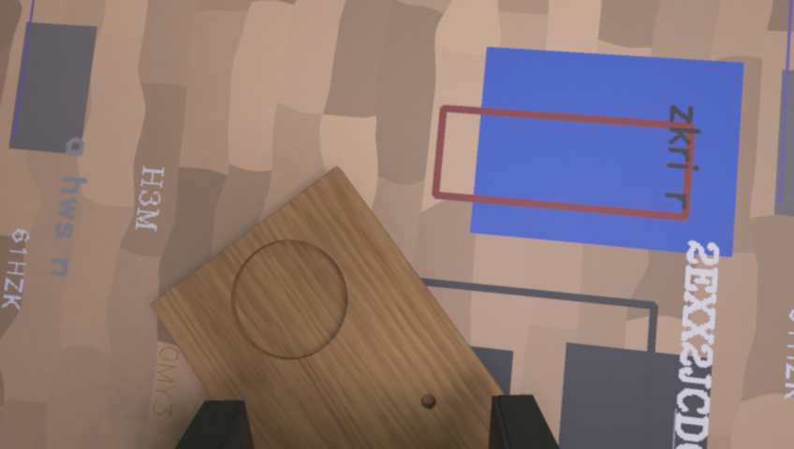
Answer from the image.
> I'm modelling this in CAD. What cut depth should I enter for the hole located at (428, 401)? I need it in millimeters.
6
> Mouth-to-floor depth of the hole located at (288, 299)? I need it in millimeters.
4
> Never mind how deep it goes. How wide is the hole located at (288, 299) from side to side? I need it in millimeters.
41
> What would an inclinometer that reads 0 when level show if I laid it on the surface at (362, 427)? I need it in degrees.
0
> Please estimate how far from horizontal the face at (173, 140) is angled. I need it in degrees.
0
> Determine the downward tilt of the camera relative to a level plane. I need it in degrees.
84
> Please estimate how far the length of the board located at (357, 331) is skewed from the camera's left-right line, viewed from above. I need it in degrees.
54
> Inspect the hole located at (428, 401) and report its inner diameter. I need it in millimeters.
5
